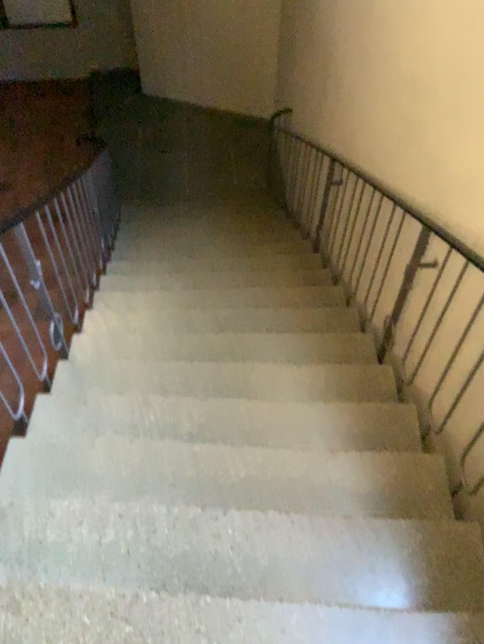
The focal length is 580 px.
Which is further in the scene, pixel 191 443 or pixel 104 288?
pixel 104 288

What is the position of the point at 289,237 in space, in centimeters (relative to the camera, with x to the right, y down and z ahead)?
(40, -72, 491)

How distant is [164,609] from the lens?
1.56m

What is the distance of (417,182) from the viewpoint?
8.88 ft

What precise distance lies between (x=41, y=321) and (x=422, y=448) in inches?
67.5

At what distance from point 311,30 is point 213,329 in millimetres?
3069

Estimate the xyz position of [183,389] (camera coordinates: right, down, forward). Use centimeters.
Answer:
(-27, 31, 268)

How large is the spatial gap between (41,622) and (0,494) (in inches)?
22.0

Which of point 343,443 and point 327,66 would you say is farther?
point 327,66

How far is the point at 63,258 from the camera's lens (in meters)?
3.03

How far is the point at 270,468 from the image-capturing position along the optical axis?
2154mm

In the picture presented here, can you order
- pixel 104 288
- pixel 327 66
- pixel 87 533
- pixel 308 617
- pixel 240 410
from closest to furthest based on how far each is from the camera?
pixel 308 617 < pixel 87 533 < pixel 240 410 < pixel 104 288 < pixel 327 66

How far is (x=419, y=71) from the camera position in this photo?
8.44 ft

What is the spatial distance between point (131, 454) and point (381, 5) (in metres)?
2.59

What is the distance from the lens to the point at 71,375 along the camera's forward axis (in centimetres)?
276

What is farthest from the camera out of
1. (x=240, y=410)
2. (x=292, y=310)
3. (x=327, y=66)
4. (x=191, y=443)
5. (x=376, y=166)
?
(x=327, y=66)

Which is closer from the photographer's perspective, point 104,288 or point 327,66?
point 104,288

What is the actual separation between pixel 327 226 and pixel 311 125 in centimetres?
118

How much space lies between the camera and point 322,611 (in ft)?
5.12

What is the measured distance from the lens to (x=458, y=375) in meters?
2.33

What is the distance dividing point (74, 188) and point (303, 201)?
7.08 feet

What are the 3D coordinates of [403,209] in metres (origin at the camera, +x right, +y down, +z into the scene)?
(0.80, -0.56, 2.88)

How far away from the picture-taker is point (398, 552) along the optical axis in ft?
5.94
